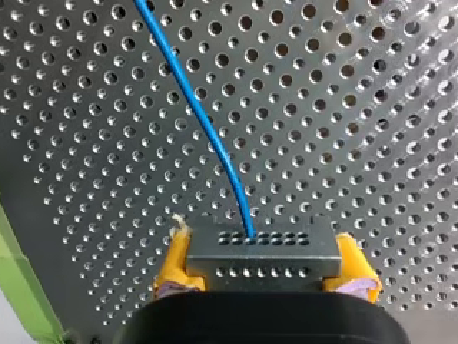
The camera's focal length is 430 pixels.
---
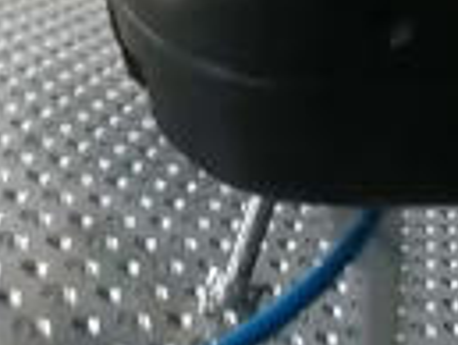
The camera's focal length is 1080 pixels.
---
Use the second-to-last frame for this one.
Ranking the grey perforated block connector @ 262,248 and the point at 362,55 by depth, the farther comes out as the point at 362,55.
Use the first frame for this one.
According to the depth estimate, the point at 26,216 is 381 millimeters from the camera.
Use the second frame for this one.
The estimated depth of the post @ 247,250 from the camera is 308 millimeters.
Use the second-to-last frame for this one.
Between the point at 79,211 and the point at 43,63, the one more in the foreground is the point at 43,63.
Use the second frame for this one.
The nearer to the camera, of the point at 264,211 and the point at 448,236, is the point at 264,211.
